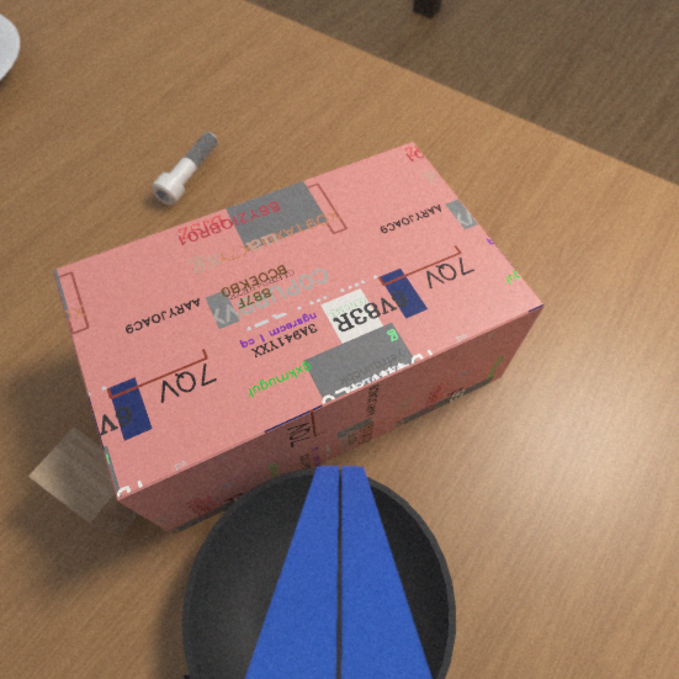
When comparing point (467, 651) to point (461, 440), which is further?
point (461, 440)

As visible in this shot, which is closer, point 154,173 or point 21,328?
point 21,328

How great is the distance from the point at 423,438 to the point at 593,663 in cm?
12.2

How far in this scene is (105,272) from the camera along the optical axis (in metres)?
0.24

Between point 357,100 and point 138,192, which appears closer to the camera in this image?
point 138,192

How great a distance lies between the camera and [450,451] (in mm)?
282

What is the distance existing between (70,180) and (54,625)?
0.28 meters

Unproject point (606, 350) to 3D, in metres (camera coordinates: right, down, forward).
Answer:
(0.154, 0.006, 0.310)

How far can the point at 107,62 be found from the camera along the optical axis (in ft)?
1.45

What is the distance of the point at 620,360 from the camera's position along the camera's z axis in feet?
1.01

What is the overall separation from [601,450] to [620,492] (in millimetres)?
22

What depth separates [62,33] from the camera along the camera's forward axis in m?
0.46

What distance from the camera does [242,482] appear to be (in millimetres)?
244

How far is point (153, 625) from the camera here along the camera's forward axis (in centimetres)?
24.3

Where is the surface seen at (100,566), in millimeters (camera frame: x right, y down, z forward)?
(-114, 108, 256)

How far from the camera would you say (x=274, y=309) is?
0.770 feet

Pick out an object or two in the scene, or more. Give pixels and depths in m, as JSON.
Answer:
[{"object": "box", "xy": [287, 332], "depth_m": 0.229}, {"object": "bowl", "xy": [255, 565], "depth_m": 0.250}, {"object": "block", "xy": [84, 482], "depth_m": 0.239}, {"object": "bolt", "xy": [176, 181], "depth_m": 0.355}]

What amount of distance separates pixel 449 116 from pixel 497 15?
5.129 feet
